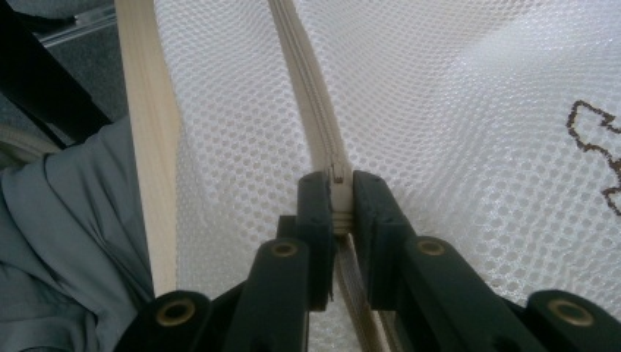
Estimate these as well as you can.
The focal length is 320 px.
Range to the zipper slider at [337, 176], in mm? Answer in JSON. Answer: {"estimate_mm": 102}
What's the camera's distance to the point at [555, 244], in mm? Answer in JSON. Answer: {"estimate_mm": 99}
Tell me the distance between the point at [558, 251] and the zipper slider at [337, 176]. Answer in mm. Answer in JSON. Answer: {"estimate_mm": 71}
closest to cam between the point at [91, 316] and the point at [324, 113]? Answer in JSON. Answer: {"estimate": "point at [324, 113]"}
For this image, determine the depth of the point at [352, 96]. Answer in mm. Answer in JSON. Answer: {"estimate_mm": 136}
In terms of distance from the camera, does the point at [608, 160] exceed the point at [18, 279]? Answer in JSON. Answer: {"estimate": false}
What is the distance between the camera and the point at [558, 251], in mm? Answer in JSON. Answer: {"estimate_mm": 96}
